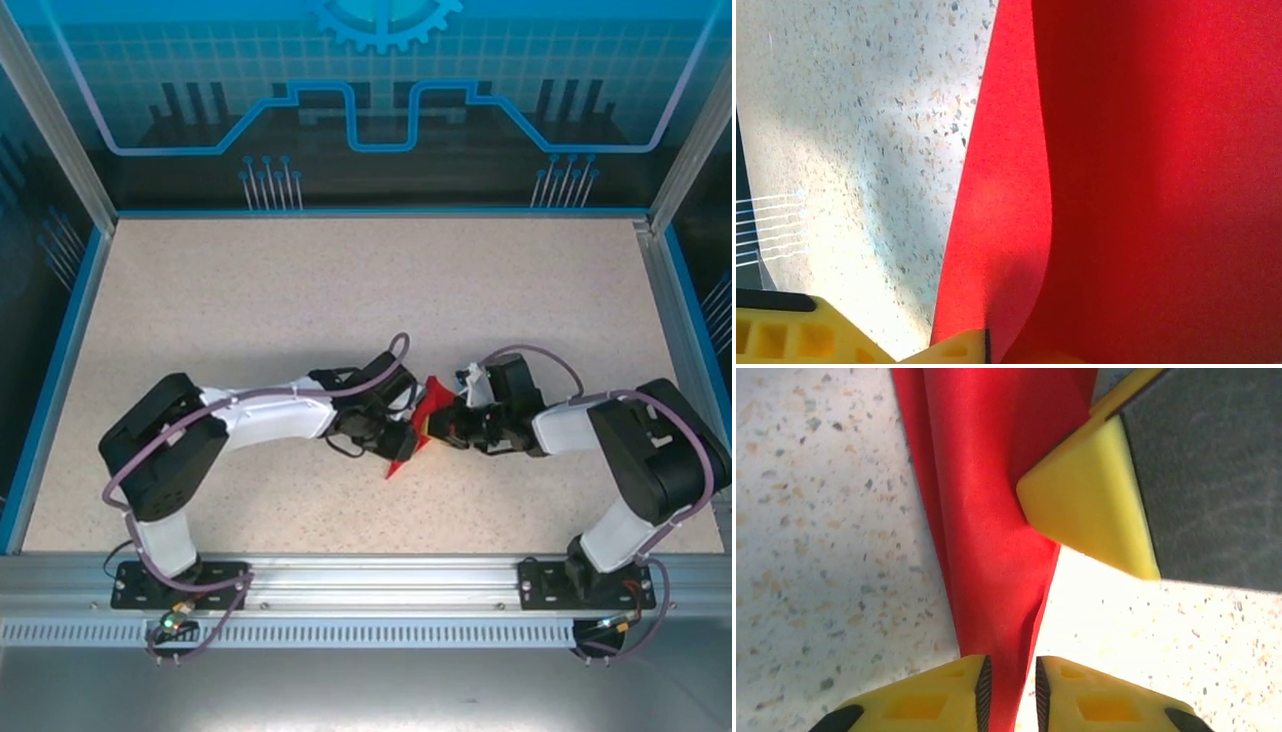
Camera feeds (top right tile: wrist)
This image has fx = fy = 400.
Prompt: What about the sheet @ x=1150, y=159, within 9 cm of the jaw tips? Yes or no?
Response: Yes

